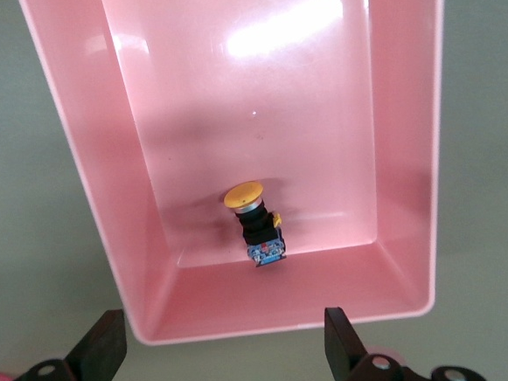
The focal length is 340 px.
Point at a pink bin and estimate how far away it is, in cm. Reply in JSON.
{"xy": [196, 89], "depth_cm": 30.2}
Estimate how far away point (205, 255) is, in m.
0.365
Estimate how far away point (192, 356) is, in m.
0.415
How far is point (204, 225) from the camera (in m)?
0.353
